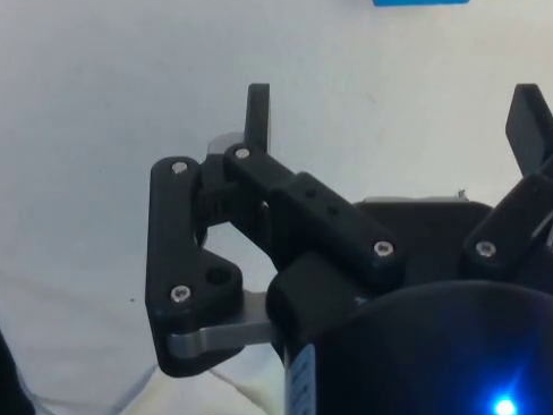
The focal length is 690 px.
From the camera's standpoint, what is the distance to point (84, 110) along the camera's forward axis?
0.463 meters

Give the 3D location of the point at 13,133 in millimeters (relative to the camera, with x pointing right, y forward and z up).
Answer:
(-178, 479, 51)

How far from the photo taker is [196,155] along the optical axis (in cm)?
48.5

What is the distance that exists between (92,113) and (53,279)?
7.09 inches

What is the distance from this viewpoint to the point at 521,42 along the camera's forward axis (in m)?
0.412

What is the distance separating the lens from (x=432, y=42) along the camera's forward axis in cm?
41.5

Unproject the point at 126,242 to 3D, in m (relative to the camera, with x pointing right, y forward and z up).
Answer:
(-0.117, 0.548, -0.027)

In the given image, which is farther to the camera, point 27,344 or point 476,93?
point 27,344

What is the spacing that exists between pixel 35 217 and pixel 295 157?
20.6 centimetres

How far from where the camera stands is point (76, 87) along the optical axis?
451mm

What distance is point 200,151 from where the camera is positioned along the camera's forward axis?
48.2 cm

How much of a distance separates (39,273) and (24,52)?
21.0cm

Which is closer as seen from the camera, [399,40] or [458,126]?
[399,40]

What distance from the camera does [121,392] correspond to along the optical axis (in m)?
0.693

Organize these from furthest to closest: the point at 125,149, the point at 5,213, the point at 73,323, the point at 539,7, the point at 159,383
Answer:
1. the point at 159,383
2. the point at 73,323
3. the point at 5,213
4. the point at 125,149
5. the point at 539,7

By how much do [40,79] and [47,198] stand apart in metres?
0.106

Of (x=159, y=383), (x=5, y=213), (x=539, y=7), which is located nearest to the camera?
(x=539, y=7)

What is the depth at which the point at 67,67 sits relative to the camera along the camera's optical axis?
441mm

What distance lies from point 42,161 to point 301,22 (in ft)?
0.701

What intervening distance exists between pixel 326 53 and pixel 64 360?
1.330ft

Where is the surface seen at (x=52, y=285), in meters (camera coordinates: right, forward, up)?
(-0.186, 0.587, -0.064)

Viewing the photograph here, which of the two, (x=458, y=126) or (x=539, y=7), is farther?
(x=458, y=126)

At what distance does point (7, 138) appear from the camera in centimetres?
48.3
